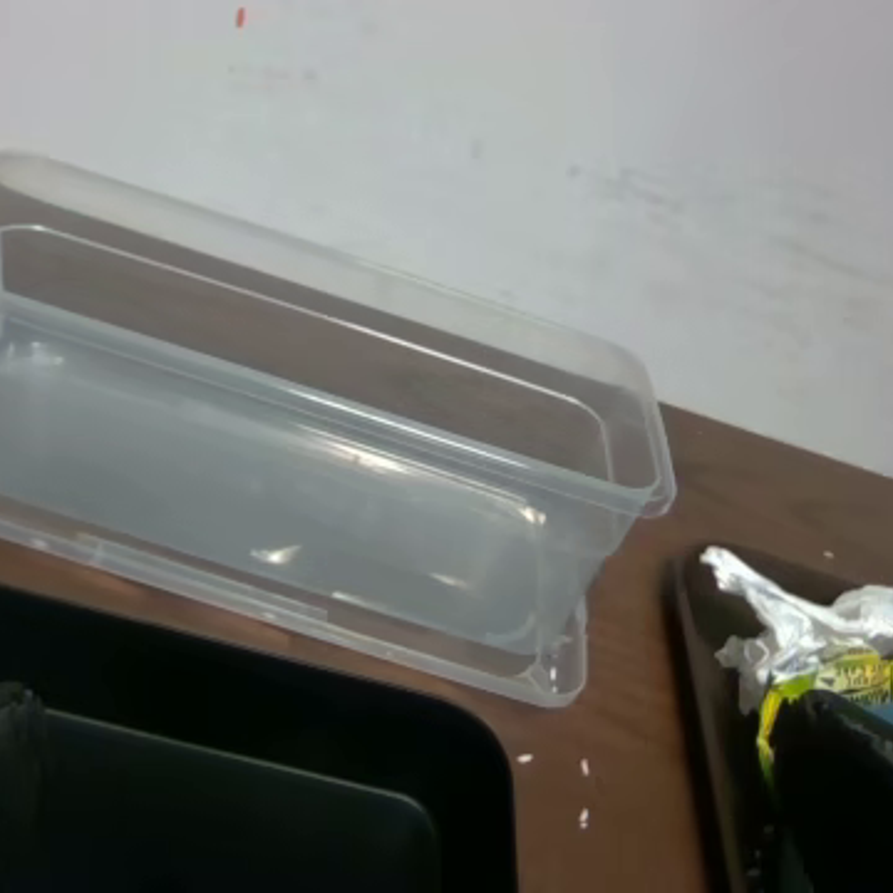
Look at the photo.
### Along the horizontal axis, is the end effector right of the black tray located at (254, 772)?
Yes.

### would the gripper's fingertips end up short of the black tray located at (254, 772) after going 180 mm forward?
No.

### To move toward the black tray located at (254, 772), should the gripper go up or down in the image?
Down.

